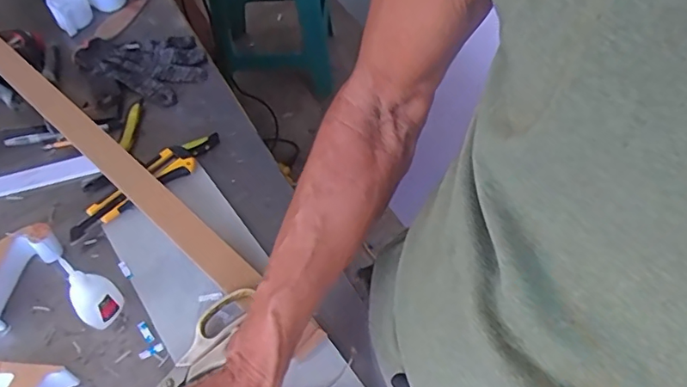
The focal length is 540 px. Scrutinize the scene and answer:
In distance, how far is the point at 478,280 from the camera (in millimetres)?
301

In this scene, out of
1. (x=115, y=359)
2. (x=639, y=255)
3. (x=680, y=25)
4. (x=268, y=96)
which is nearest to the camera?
(x=680, y=25)

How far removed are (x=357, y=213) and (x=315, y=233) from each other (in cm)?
3.8

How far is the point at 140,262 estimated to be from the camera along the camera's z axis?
0.584m

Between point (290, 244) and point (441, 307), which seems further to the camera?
point (290, 244)

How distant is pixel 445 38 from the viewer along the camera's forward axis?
349 millimetres

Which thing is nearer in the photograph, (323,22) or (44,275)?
(44,275)

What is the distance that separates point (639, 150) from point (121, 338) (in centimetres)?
49.5

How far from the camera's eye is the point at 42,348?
1.761 feet

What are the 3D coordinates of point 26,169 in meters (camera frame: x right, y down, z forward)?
(-0.402, -0.030, 0.654)

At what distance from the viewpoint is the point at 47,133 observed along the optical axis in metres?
0.680

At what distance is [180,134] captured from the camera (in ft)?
2.239

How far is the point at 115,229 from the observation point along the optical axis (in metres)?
0.602

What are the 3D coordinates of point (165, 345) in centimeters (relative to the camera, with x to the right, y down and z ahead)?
(-17.9, 15.3, 53.0)

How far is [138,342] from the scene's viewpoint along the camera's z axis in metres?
0.536

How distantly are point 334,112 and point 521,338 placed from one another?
0.226 m

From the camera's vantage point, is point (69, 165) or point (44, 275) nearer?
point (44, 275)

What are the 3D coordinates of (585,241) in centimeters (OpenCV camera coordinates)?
(11.6, 2.3, 27.0)

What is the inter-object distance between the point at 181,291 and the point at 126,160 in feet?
0.611

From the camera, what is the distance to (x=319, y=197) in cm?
42.6

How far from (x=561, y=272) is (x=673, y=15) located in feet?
0.437

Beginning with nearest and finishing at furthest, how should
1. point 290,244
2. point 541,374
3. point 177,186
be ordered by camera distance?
point 541,374
point 290,244
point 177,186

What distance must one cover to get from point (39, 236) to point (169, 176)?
15.8 centimetres
